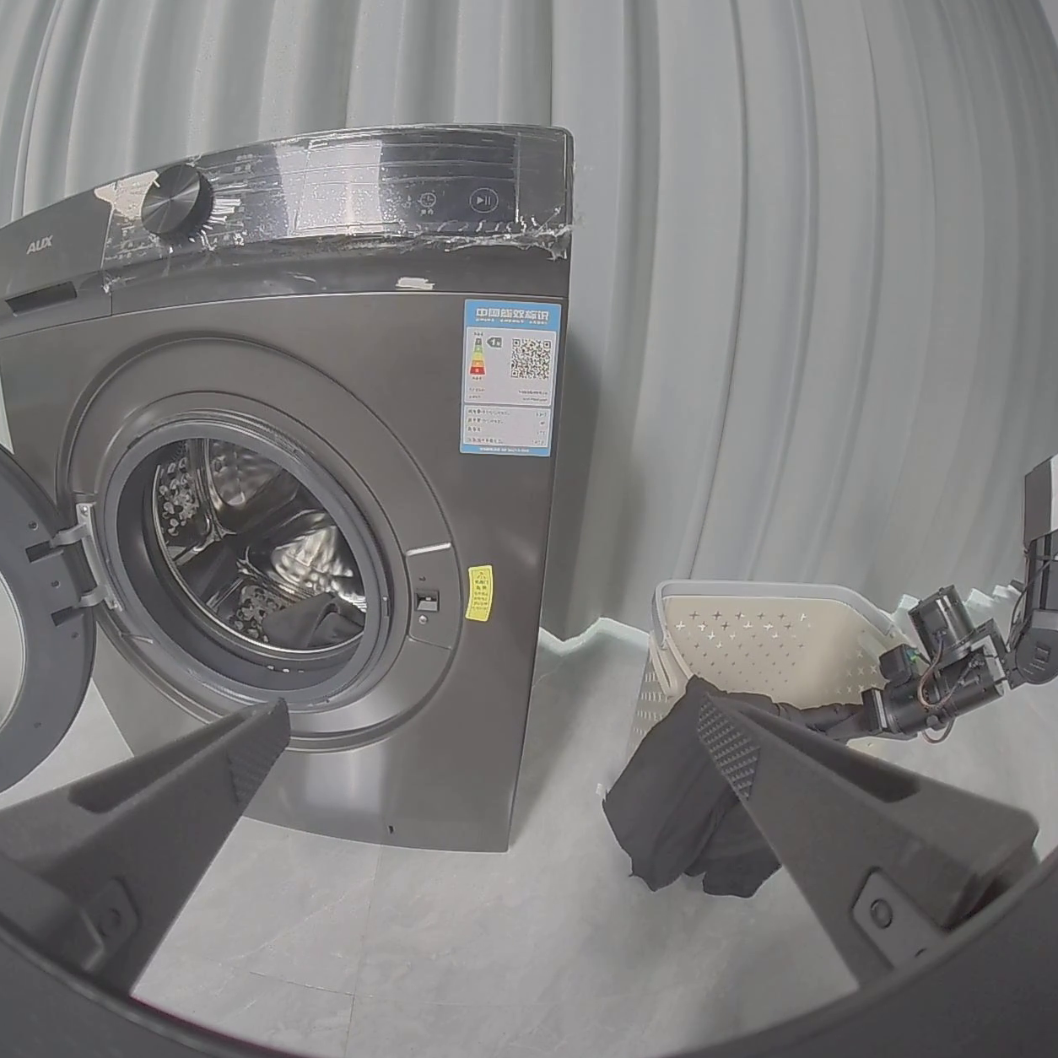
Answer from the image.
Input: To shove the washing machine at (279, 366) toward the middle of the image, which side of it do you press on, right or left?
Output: left
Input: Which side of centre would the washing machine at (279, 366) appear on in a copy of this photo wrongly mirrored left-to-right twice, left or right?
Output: left
